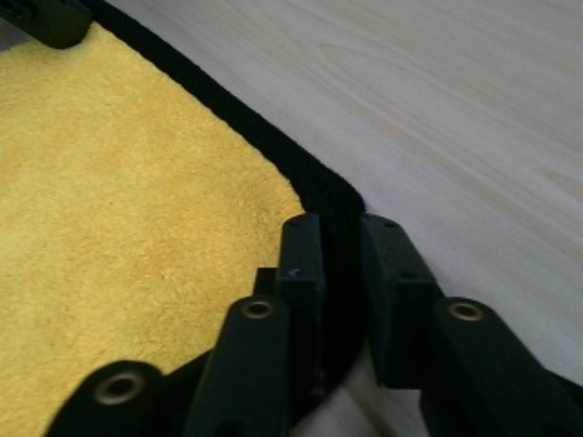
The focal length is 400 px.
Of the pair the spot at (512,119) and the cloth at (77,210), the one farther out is the spot at (512,119).
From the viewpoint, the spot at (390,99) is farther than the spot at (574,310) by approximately 46 mm.
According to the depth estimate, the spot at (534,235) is 113 mm from the camera.
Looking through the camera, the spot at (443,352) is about 62 mm away.
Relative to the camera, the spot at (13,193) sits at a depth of 124 mm.
